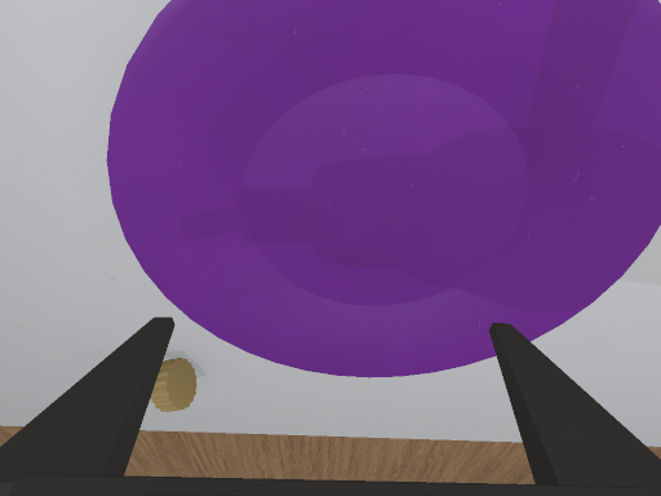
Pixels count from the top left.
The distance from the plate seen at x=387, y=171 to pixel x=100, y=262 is 13.9 cm.
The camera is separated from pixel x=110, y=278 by 19.2 cm.
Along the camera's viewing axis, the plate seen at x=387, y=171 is 14.4 cm out.
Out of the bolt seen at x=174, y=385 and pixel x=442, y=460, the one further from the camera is pixel x=442, y=460.
